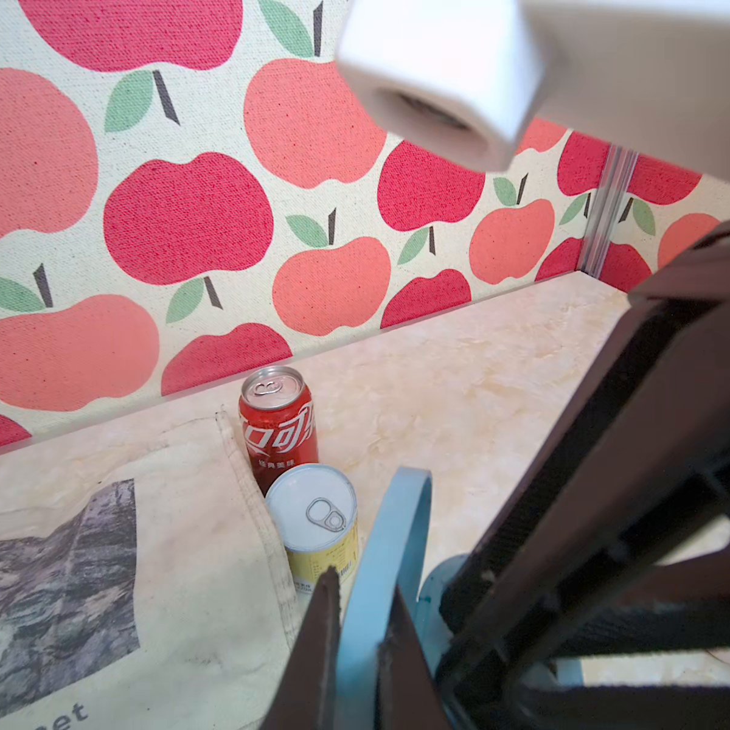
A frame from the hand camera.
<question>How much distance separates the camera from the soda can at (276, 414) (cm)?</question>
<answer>33.5cm.</answer>
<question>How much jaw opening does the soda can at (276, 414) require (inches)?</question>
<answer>2.3in.</answer>
